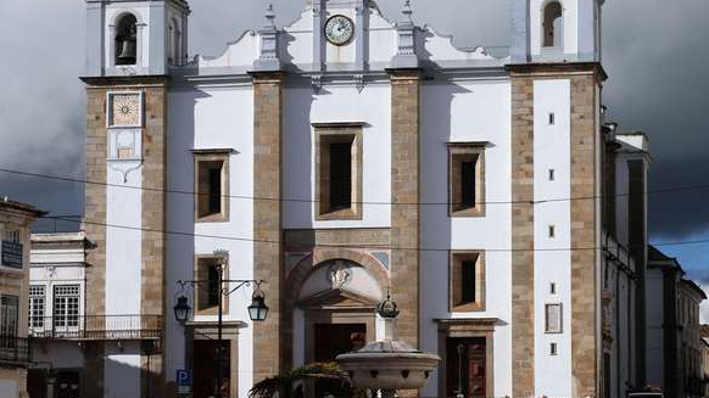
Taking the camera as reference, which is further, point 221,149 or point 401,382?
point 221,149

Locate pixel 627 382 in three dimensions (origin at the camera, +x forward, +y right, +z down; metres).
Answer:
(77.63, 10.98, 7.39)

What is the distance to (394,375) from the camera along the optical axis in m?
37.6

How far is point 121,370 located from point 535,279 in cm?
1374

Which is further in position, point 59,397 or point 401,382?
point 59,397

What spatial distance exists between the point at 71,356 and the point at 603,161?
82.0 feet

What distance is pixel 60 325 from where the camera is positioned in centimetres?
6464

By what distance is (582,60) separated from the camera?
60.9 meters

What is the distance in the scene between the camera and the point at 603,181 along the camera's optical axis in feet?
258

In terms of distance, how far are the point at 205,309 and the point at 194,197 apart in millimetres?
3706

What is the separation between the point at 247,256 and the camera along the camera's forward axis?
205ft

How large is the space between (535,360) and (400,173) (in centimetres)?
734

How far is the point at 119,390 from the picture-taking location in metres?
62.4

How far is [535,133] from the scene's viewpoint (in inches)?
2403

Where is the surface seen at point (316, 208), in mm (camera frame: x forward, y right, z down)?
(62771, -1253, 318)

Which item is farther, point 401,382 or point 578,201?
point 578,201

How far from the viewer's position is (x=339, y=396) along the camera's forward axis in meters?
60.3

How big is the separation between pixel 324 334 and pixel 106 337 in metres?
7.17

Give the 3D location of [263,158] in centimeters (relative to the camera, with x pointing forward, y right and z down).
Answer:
(6239, -295, -131)

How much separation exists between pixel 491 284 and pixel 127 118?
516 inches

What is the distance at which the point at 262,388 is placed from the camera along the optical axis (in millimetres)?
59090
